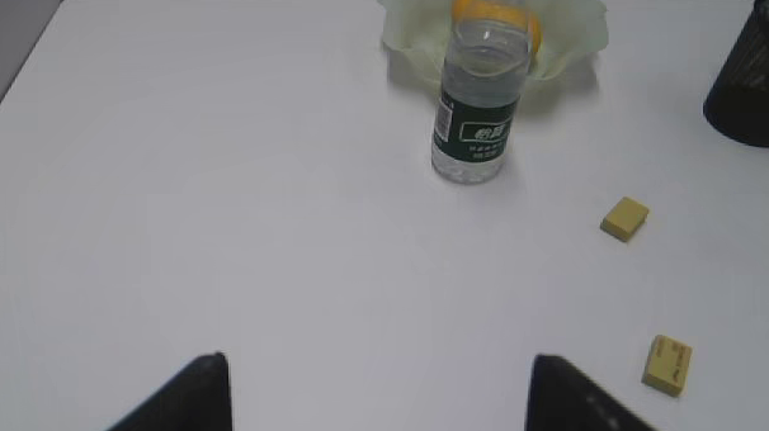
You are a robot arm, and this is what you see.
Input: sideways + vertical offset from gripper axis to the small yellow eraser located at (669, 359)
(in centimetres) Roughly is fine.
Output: 18 centimetres to the right; 14 centimetres down
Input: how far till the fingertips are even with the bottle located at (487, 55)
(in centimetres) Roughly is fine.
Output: 33 centimetres
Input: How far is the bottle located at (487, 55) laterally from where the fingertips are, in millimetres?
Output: 79 millimetres to the right
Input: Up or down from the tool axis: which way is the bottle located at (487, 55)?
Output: up
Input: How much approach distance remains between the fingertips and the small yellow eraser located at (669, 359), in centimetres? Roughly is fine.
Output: 23 centimetres
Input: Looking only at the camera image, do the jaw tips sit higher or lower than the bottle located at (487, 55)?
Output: lower
